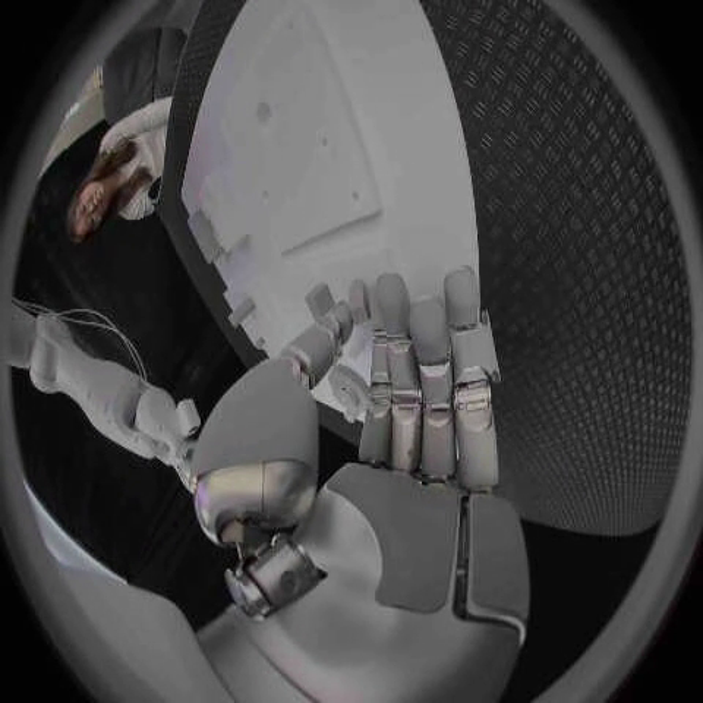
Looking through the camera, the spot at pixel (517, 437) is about 14.2 centimetres away.
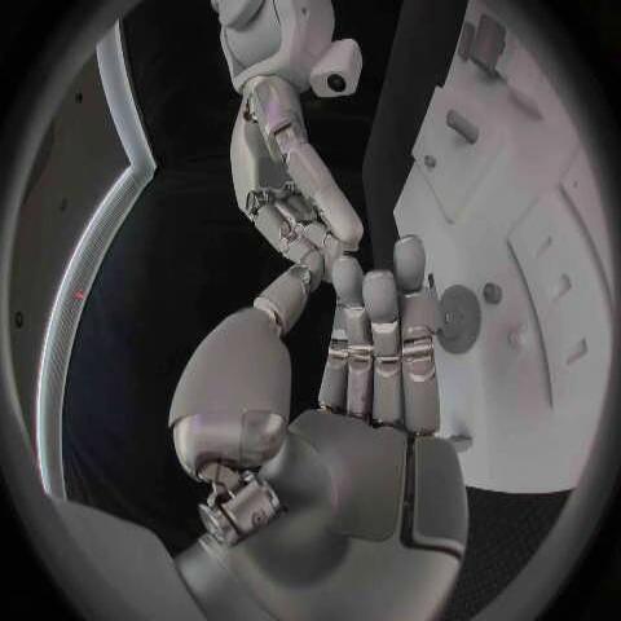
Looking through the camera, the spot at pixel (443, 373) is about 17.2 centimetres away.
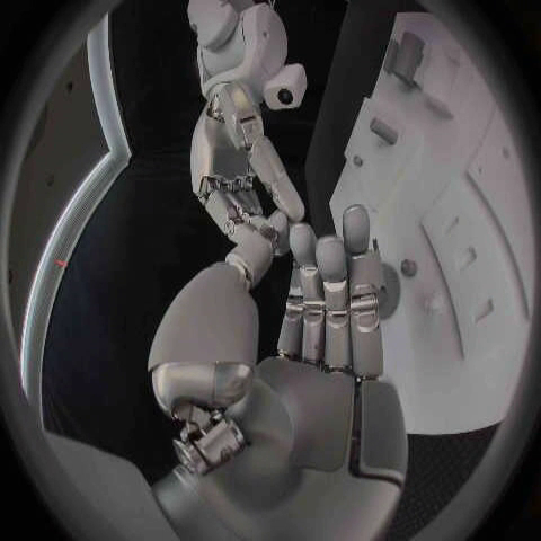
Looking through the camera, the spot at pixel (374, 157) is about 17.4 centimetres away.
